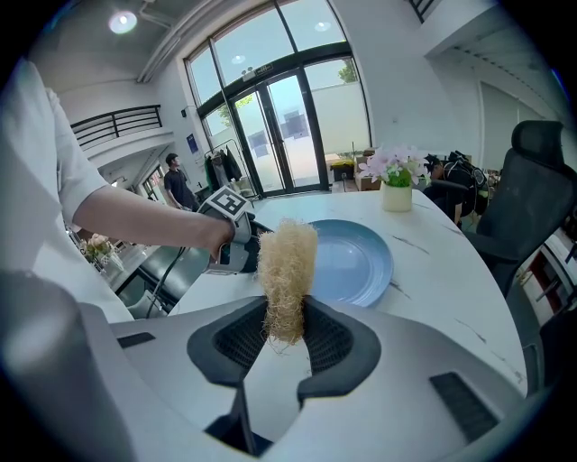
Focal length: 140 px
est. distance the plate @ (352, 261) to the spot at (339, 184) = 2.16 metres.
